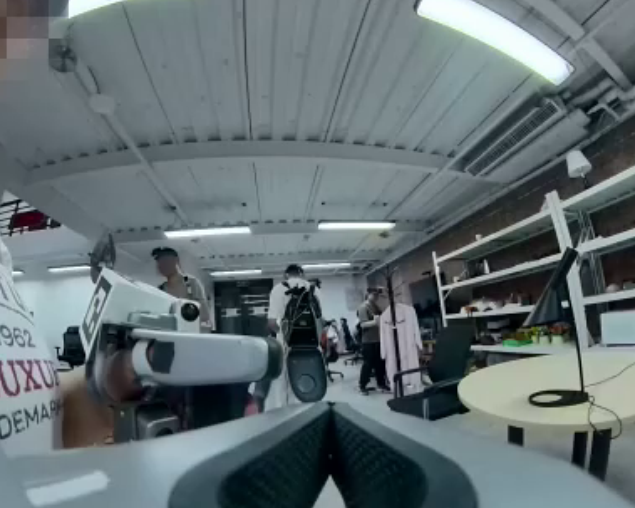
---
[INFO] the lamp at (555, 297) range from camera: 2.0 ft
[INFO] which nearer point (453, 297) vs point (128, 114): point (128, 114)
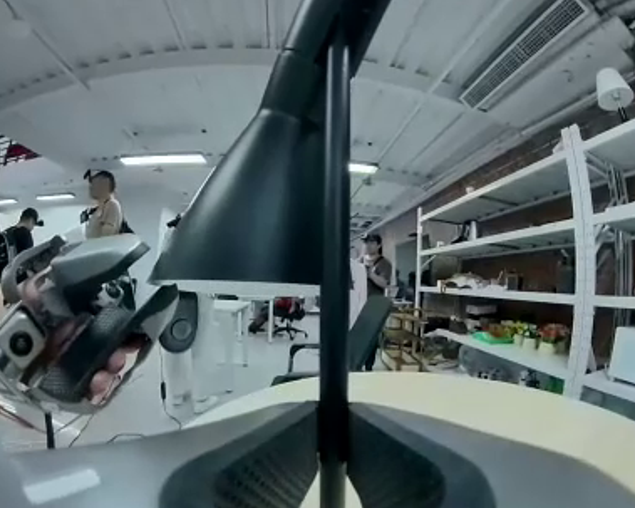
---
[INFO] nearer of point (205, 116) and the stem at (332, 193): the stem at (332, 193)
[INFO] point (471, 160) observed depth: 8.7 ft
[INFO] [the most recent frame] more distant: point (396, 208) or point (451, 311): point (396, 208)
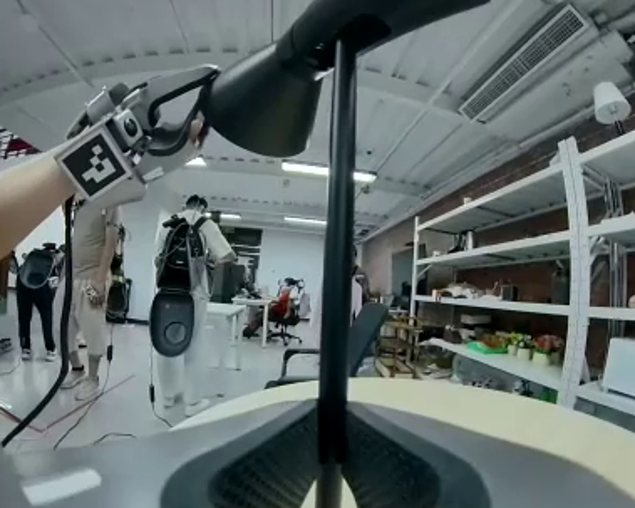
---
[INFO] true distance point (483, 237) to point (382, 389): 8.2 ft
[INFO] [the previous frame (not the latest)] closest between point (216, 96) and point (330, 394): point (330, 394)
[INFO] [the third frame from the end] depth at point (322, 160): 8.0 ft
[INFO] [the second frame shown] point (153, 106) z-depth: 7.9 ft
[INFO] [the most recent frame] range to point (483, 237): 8.1 ft
